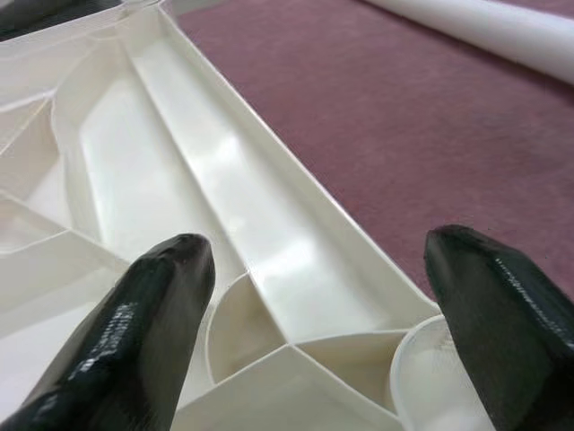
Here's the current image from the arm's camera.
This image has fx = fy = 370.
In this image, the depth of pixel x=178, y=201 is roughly twenty-two centimetres.
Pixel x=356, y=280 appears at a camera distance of sixteen centimetres.
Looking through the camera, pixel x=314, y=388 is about twelve centimetres away.
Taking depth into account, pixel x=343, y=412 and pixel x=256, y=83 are twenty-nine centimetres apart.
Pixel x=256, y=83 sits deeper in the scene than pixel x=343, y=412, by twenty-two centimetres.
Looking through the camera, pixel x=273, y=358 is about twelve centimetres away.
